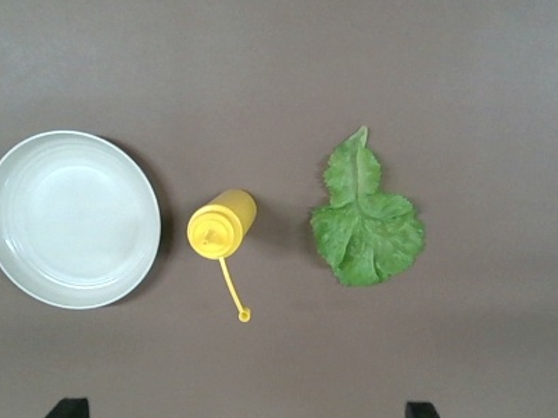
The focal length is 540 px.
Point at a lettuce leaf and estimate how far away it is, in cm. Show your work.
Position in the image: (364, 217)
Edges: (326, 163), (393, 274)
Size in pixels = sqrt((393 - 326)**2 + (274 - 163)**2) = 130 px
True size ~ 14.1 cm
Depth = focal length * true size / size in pixels = 540 * 14.1 / 130 = 58.6 cm
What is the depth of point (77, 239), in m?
0.60
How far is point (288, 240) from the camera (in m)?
0.60
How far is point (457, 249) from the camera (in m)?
0.59
